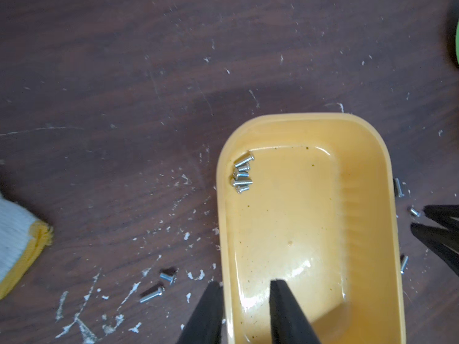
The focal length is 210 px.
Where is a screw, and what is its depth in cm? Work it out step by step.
Position in the image: (158, 292)
Endpoints: (142, 302), (164, 288)
Apparent size = sqrt((164 - 142)**2 + (302 - 288)**2) = 26 px
True size ~ 2.5 cm
Distance = focal length * true size / apparent size = 210 * 2.5 / 26 = 20.2 cm
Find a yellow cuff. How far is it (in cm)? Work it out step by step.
Position in the image: (40, 231)
Endpoints: (8, 292), (46, 224)
Apparent size = sqrt((46 - 8)**2 + (292 - 224)**2) = 78 px
True size ~ 6.6 cm
Distance = focal length * true size / apparent size = 210 * 6.6 / 78 = 17.8 cm
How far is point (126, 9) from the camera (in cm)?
21.6
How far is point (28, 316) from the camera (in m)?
0.190
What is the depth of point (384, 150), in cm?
19.7
